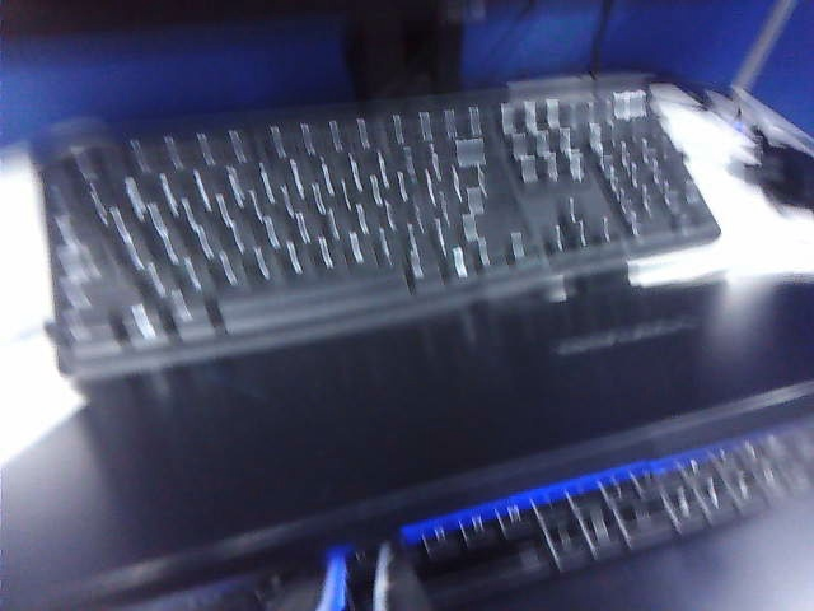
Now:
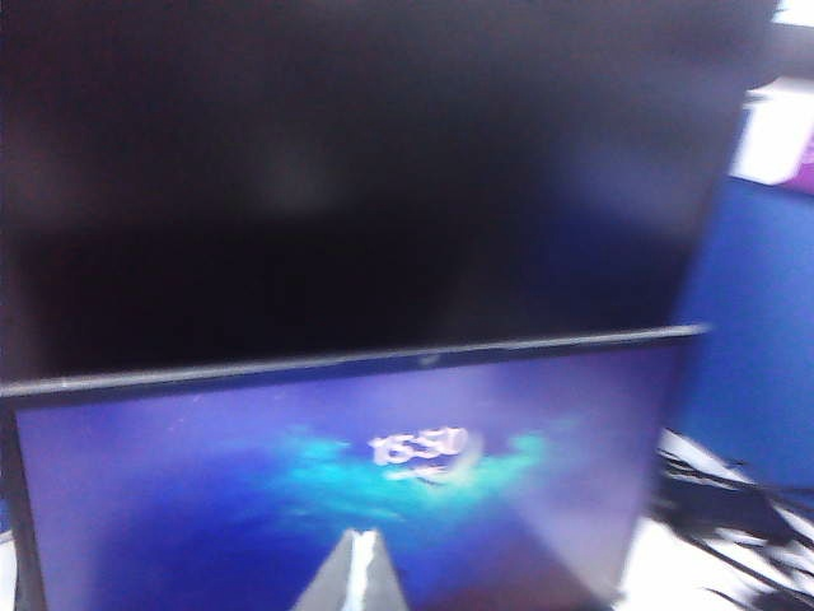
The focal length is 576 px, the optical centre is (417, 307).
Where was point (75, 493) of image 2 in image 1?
out of view
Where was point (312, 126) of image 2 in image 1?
out of view
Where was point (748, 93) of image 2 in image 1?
out of view
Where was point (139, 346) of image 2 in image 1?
out of view
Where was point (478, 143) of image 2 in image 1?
out of view
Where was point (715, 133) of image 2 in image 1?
out of view
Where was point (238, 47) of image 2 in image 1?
out of view
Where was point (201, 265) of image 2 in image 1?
out of view
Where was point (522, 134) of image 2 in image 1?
out of view
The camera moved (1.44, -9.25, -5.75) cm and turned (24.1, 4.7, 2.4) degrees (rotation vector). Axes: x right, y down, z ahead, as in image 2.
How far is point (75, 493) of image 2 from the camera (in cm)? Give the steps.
Same point in image 1: out of view, so can't triangulate
Estimated depth ≈ 24.6 cm
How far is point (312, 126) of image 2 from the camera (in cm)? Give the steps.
Same point in image 1: out of view, so can't triangulate
Estimated depth ≈ 32.5 cm
